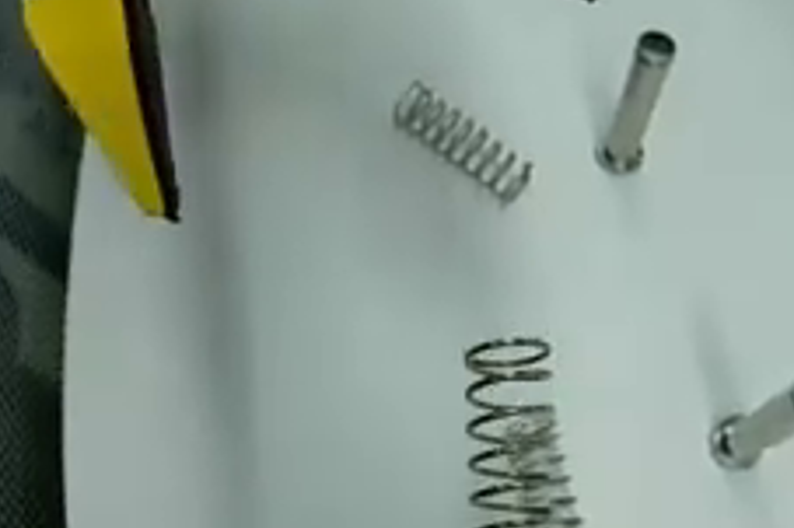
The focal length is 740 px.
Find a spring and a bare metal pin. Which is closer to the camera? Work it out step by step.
Spring: pixel (438, 124), depth: about 25.2 cm
Bare metal pin: pixel (648, 71), depth: about 20.4 cm
Compare the depths: 20.4 < 25.2
Answer: bare metal pin
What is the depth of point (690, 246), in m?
0.242
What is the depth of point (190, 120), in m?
0.256
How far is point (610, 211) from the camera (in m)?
0.246
